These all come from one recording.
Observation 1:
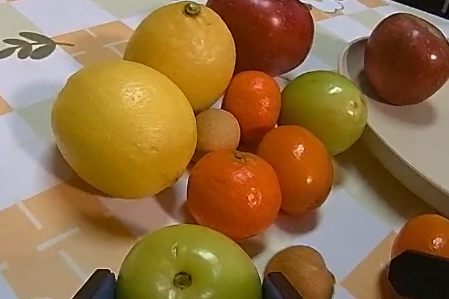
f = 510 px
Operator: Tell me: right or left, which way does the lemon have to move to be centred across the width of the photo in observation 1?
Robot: right
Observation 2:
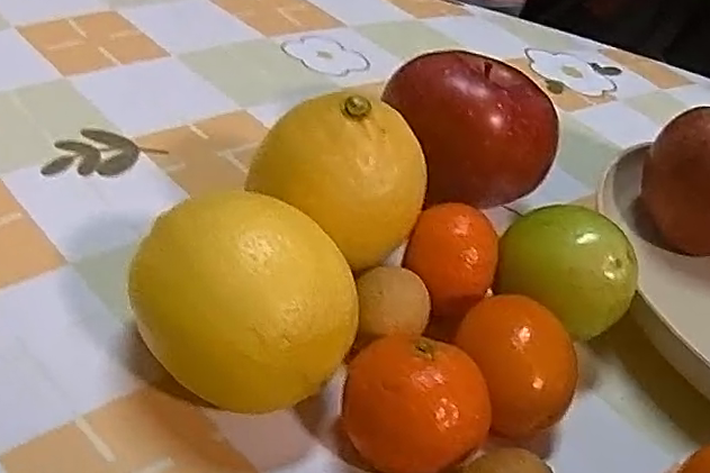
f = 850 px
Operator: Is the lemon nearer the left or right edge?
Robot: left
